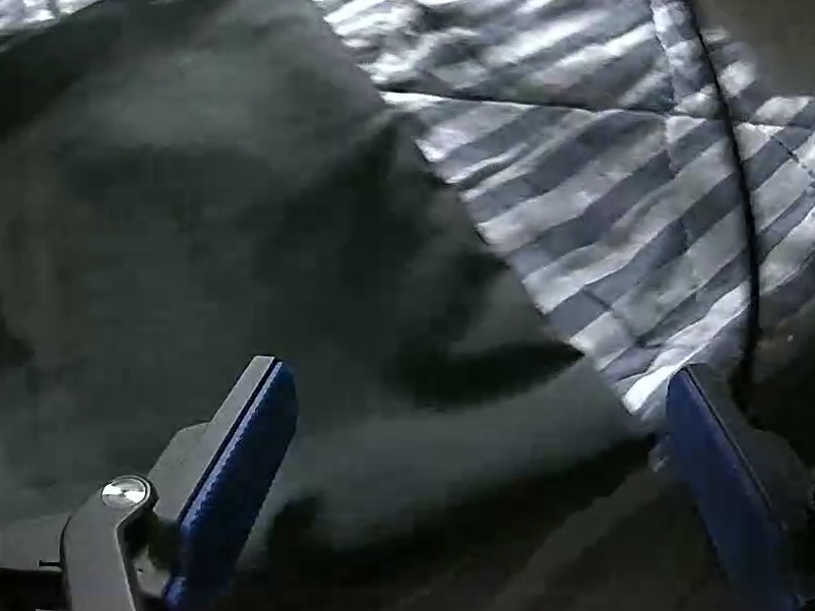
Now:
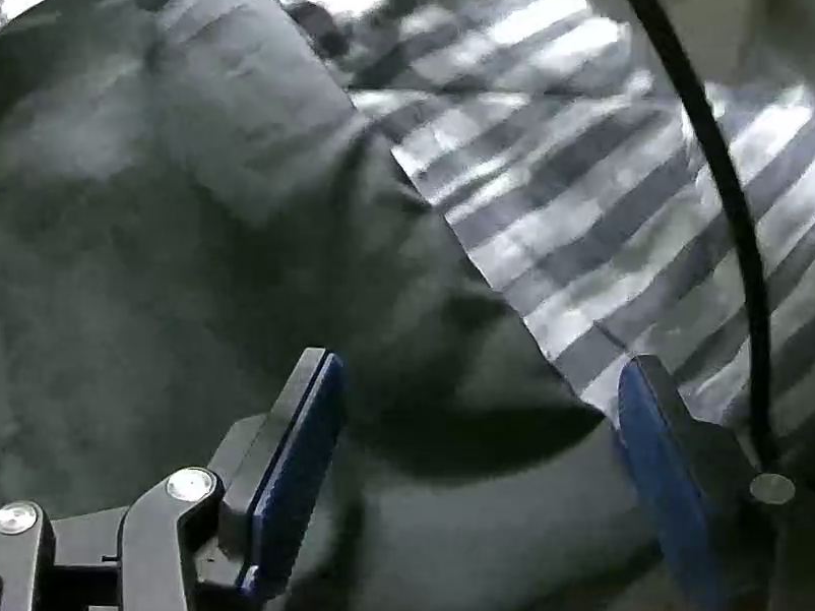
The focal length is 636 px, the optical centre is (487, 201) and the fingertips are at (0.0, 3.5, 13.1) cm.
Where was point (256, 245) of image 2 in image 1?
[294, 207]
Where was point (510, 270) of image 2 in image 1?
[512, 242]
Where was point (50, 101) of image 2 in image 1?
[106, 83]
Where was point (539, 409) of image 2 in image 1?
[528, 346]
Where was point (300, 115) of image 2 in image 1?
[336, 107]
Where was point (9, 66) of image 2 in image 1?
[63, 53]
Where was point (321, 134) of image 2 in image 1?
[355, 123]
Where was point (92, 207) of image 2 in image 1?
[148, 172]
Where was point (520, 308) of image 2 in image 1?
[519, 271]
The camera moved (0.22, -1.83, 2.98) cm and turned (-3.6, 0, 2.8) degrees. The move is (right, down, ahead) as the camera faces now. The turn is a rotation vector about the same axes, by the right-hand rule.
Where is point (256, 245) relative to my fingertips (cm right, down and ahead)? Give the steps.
In image 1: (294, 207)
Lens distortion: small
Without the rotation = (294, 207) rotated by (3.6, 0, -2.8) degrees = (293, 176)
Disparity in y = 176 - 245 = -69 px
Pixels from centre = 176 - 201 = -25 px
Depth = (focal length * move down - pixels from centre * move ahead) / disparity = (636 * (-1.83) - (-25) * 2.98) / (-69) = (-1163.88 - (-74.5)) / (-69) = -1089.38 / (-69) = 15.8 cm
Right of the camera: about -6.0 cm
Down from the camera: about 1.1 cm
Offset = (right, down, depth) - fingertips = (-6.0, 1.1, 15.8) - (0.0, 3.5, 13.1) = (-6.0, -2.4, 2.7) cm
Between the fingers? no
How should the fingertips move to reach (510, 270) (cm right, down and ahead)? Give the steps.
In image 1: (512, 242)
Lens distortion: small
Without the rotation = (512, 242) rotated by (3.6, 0, -2.8) degrees = (513, 201)
Disparity in y = 201 - 270 = -69 px
Pixels from centre = 201 - 201 = 0 px
Depth = (focal length * move down - pixels from centre * move ahead) / disparity = (636 * (-1.83) - 0 * 2.98) / (-69) = (-1163.88 - 0) / (-69) = -1163.88 / (-69) = 16.9 cm
Right of the camera = (x - centre x) * depth / focal length = (510 - 487) * 16.9 / 636 = 0.6 cm
Down from the camera = (y - centre y) * depth / focal length = (270 - 201) * 16.9 / 636 = 1.8 cm
Offset = (right, down, depth) - fingertips = (0.6, 1.8, 16.9) - (0.0, 3.5, 13.1) = (0.6, -1.7, 3.8) cm
Between the fingers? no
